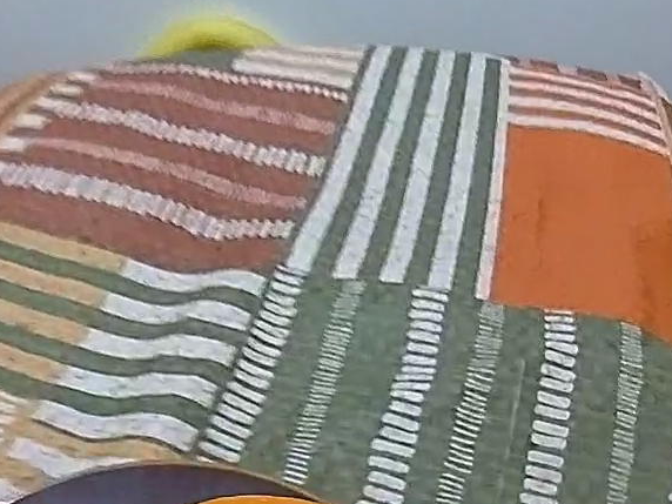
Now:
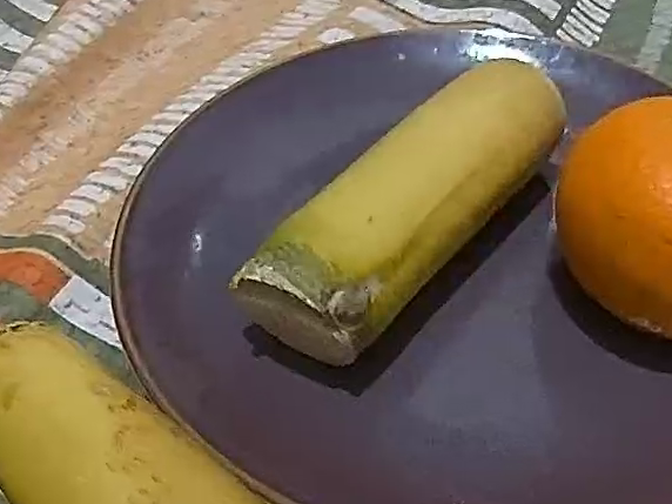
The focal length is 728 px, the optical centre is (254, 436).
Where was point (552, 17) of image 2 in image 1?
[207, 403]
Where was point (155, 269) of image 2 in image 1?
out of view
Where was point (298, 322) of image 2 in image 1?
out of view
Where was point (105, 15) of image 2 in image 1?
out of view
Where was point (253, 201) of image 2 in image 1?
out of view
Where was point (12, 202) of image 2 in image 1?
out of view
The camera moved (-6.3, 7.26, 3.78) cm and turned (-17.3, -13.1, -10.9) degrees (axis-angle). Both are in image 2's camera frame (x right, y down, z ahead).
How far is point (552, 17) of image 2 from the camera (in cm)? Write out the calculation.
Same point in image 1: (207, 403)
Lens distortion: too large to triangulate
Estimated depth ≈ 24.4 cm
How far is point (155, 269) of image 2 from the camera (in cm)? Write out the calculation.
Same point in image 1: out of view, so can't triangulate
Estimated depth ≈ 18.2 cm
